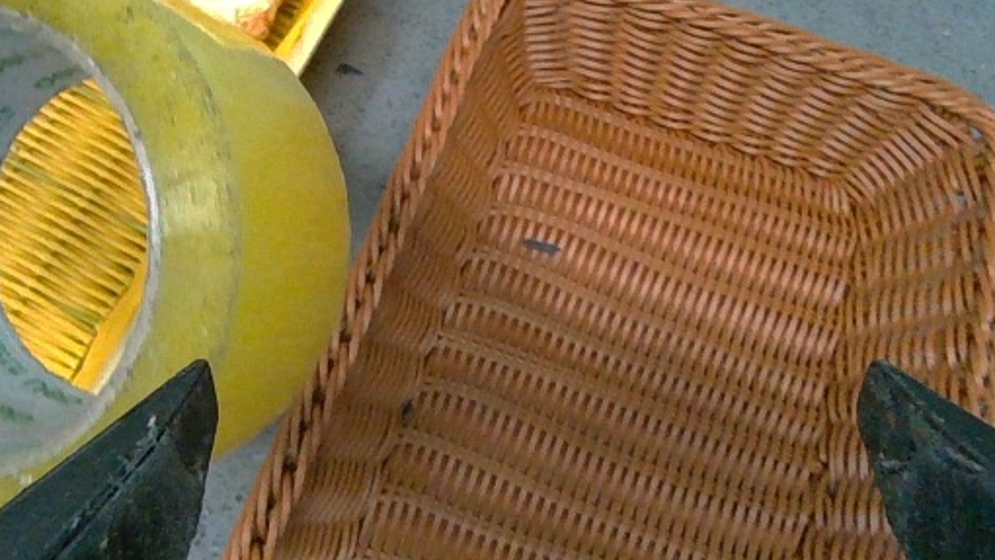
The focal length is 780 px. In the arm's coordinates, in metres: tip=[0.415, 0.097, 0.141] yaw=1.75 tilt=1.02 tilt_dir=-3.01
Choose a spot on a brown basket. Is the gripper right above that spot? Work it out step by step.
Brown basket: at (652, 315)
Where the gripper would land: (434, 540)
Offset right in the image ≈ 0.093 m
Offset up in the image ≈ 0.093 m
Image right, in the arm's axes = (cos(yaw), sin(yaw)) = (cos(1.75), sin(1.75)) = (-0.178, 0.984)
Image up, in the arm's axes = (-sin(yaw), cos(yaw)) = (-0.984, -0.178)
Move = offset right × image right + offset up × image up = 0.093 × (-0.178, 0.984) + 0.093 × (-0.984, -0.178) = (-0.108, 0.075) m
Target = tip + move = (0.415, 0.097) + (-0.108, 0.075) = (0.307, 0.172) m
Length of the move = √((-0.108)² + 0.075²) = 0.131 m
Lined up (within 0.02 m)? 0.131 ≥ 0.02, so no
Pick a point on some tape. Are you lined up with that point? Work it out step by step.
Tape: at (225, 157)
Where the gripper would land: (434, 540)
Offset right in the image ≈ -0.044 m
Offset up in the image ≈ 0.035 m
Image right, in the arm's axes = (cos(yaw), sin(yaw)) = (cos(1.75), sin(1.75)) = (-0.178, 0.984)
Image up, in the arm's axes = (-sin(yaw), cos(yaw)) = (-0.984, -0.178)
Move = offset right × image right + offset up × image up = -0.044 × (-0.178, 0.984) + 0.035 × (-0.984, -0.178) = (-0.027, -0.050) m
Target = tip + move = (0.415, 0.097) + (-0.027, -0.050) = (0.388, 0.047) m
Length of the move = √((-0.027)² + (-0.050)²) = 0.057 m
Lined up (within 0.02 m)? 0.057 ≥ 0.02, so no
